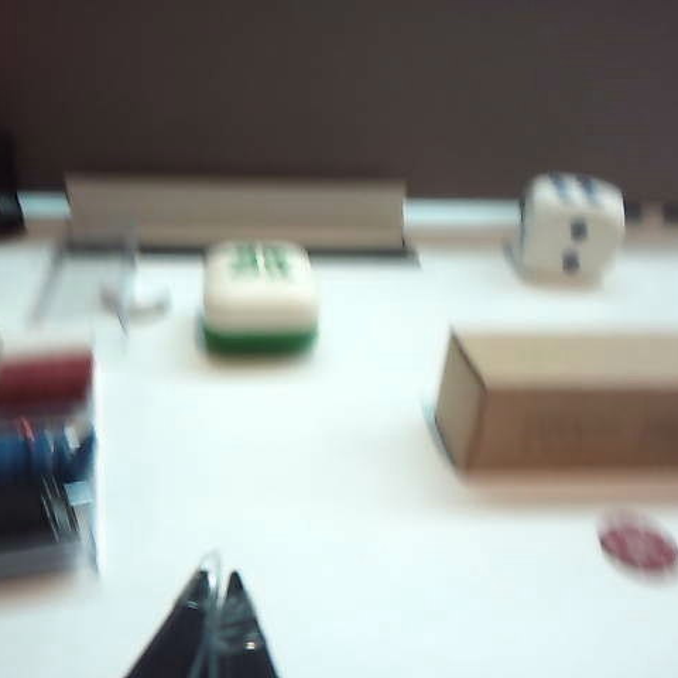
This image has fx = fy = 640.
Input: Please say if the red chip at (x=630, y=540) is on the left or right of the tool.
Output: right
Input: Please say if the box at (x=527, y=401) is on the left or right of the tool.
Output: right
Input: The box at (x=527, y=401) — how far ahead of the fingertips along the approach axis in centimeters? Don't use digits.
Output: twenty-two centimetres
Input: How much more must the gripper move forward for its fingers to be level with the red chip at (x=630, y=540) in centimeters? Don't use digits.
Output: eighteen centimetres
